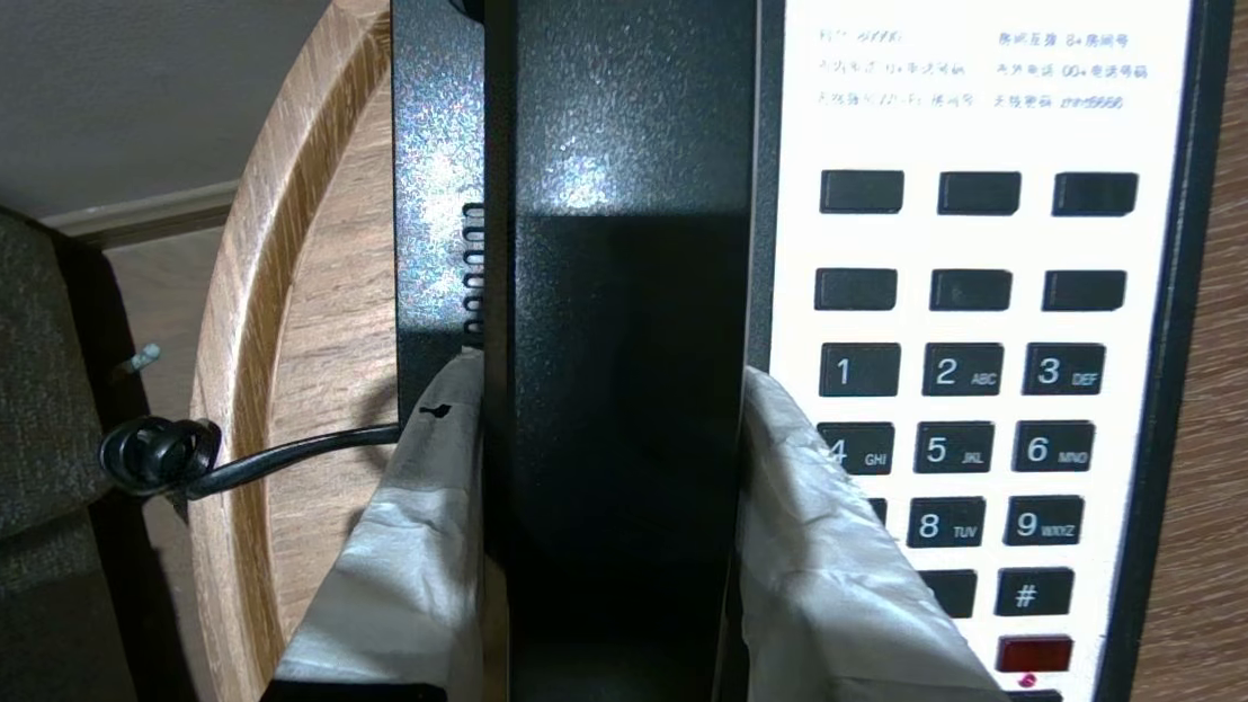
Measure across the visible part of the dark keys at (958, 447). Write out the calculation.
True span ~ 1.5 cm
Endpoints: (917, 447), (991, 447)
Apparent span = 991 - 917 = 74 px
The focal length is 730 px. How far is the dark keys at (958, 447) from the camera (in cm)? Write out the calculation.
Distance from the camera = focal length * true span / apparent span = 730 * 1.5 / 74 = 14.8 cm
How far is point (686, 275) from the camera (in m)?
0.101
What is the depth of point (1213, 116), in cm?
13.2
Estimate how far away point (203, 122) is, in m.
0.564
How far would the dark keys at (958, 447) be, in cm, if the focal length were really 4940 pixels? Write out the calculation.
Distance from the camera = focal length * true span / apparent span = 4940 * 1.5 / 74 = 100.1 cm
